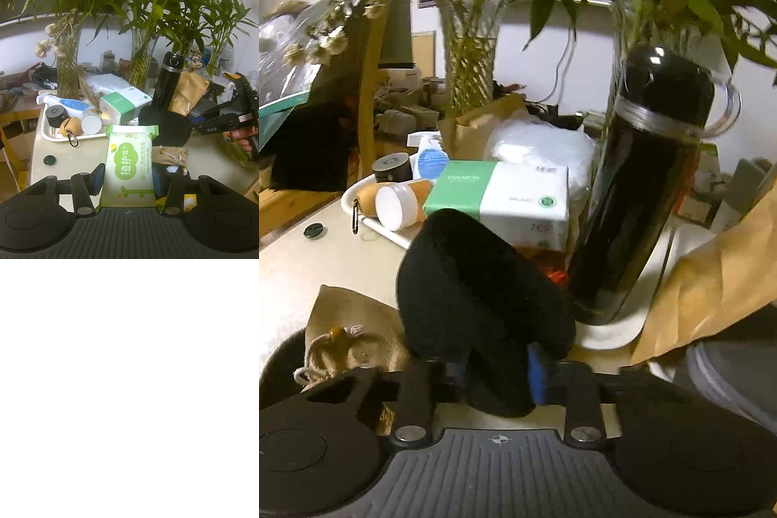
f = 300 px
- please estimate depth for the tan drawstring pouch at (352, 327)
(in m)
= 0.176
- Which is closer to where the photo was taken from, point (357, 210) or point (607, 398)?
= point (607, 398)
- I'd like the distance from the camera to point (491, 366). (in m)
= 0.157
- Farther one, point (563, 207) or point (407, 468)?
= point (563, 207)
- Which one is closer to the lens, point (737, 247) or point (414, 303), in this image?
= point (414, 303)
- Report the point-to-point distance between the tan drawstring pouch at (352, 327) and point (357, 210). (in m)
= 0.213
